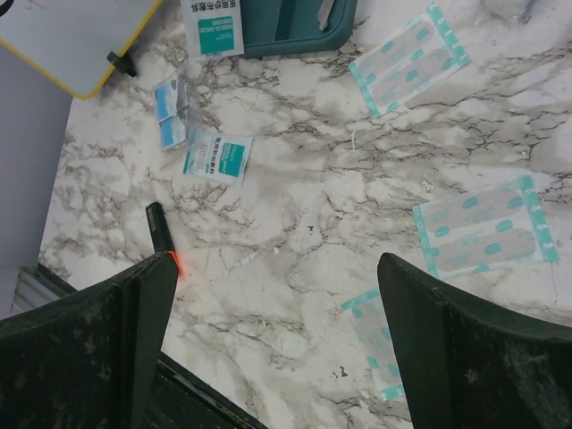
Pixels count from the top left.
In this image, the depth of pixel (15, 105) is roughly 57.7 centimetres.
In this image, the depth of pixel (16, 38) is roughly 47.8 centimetres.
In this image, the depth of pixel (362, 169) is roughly 32.7 centimetres.
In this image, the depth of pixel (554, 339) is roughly 5.6 centimetres.
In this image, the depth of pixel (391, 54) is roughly 32.0 centimetres.
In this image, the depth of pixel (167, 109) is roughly 45.1 centimetres.
